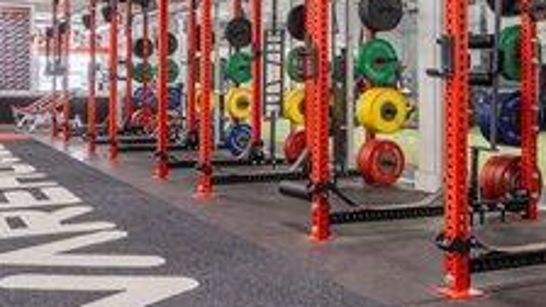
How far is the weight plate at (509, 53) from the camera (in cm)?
440.6
